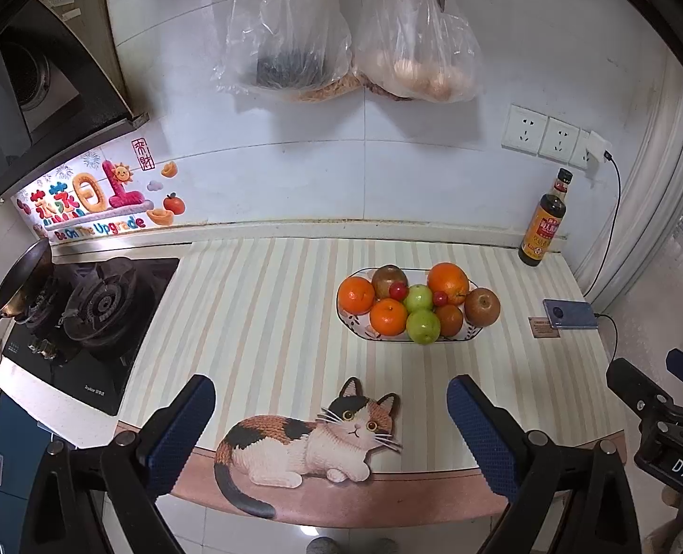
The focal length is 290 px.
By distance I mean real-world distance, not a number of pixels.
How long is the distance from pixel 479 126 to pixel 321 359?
0.500m

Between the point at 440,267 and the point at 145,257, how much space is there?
2.327ft

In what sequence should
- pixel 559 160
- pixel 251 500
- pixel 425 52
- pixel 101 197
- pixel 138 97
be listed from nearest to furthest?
pixel 425 52 → pixel 251 500 → pixel 138 97 → pixel 559 160 → pixel 101 197

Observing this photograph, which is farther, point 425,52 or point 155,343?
point 155,343

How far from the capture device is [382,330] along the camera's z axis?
0.451 m

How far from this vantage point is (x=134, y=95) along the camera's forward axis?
0.371 m

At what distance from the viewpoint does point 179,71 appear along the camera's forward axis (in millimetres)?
356

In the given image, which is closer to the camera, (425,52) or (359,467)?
(425,52)

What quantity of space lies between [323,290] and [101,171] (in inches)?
24.81

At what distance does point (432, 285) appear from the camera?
1.592 feet

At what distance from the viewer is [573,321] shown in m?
0.473

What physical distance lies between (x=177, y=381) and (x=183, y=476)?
0.171 m

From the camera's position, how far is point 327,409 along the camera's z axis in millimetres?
401

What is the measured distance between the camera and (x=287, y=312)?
0.520 metres

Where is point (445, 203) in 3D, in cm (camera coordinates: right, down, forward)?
(22.1, -15.8, 57.5)

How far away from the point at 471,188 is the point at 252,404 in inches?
22.64

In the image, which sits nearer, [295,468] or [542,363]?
[295,468]

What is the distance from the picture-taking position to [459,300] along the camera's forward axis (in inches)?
18.09

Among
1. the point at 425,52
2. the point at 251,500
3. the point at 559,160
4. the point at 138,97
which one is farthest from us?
the point at 559,160

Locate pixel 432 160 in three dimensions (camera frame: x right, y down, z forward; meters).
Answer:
(0.175, -0.223, 0.502)

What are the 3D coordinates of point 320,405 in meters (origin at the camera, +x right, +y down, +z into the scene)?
(-0.030, 0.194, 0.406)

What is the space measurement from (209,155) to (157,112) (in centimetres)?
15.1

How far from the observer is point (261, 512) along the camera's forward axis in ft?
0.955
